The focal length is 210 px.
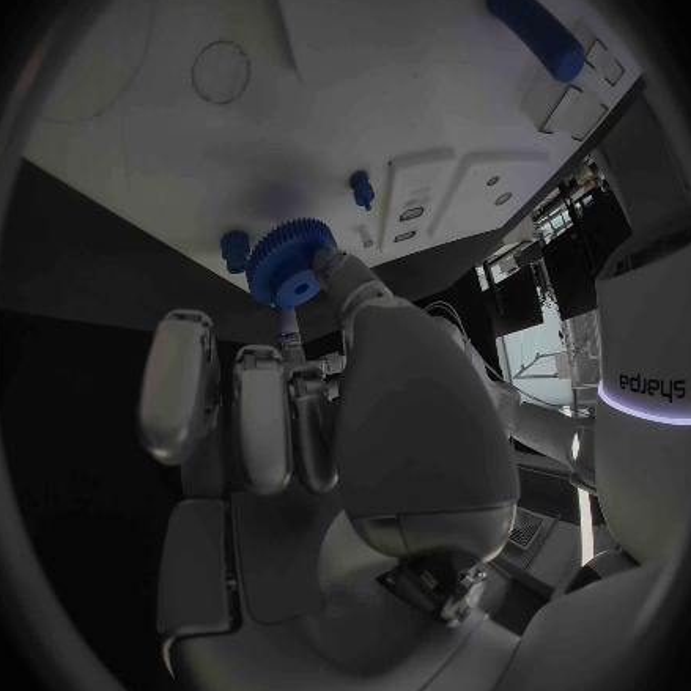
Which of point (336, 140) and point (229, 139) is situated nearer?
point (229, 139)

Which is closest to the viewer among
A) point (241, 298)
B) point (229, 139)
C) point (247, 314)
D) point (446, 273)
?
point (229, 139)

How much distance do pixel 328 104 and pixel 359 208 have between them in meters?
0.088

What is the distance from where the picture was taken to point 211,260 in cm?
14.7

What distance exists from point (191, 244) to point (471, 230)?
0.324m

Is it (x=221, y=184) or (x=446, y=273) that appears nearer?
(x=221, y=184)

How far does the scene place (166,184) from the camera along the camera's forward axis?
0.237 feet

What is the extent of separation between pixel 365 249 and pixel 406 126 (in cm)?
13.7

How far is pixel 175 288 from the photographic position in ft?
0.520

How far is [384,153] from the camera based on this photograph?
4.43 inches

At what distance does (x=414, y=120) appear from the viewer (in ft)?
0.301

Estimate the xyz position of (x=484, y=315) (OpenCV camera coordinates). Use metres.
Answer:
(0.989, -0.167, 1.326)

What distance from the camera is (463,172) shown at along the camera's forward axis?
0.437 ft

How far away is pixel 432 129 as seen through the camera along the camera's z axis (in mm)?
99

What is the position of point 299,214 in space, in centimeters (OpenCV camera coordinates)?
(-3.3, -7.8, 14.4)

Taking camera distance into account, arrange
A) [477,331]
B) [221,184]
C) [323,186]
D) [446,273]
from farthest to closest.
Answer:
[477,331] > [446,273] > [323,186] > [221,184]

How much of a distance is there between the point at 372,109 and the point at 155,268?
0.176 meters

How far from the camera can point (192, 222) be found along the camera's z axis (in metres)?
0.104

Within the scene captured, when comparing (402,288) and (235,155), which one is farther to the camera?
(402,288)

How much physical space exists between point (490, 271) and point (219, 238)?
1704 millimetres

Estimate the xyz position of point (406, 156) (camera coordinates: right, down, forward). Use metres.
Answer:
(0.042, -0.101, 0.118)

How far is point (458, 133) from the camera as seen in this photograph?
102mm

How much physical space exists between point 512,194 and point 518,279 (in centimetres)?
140.3
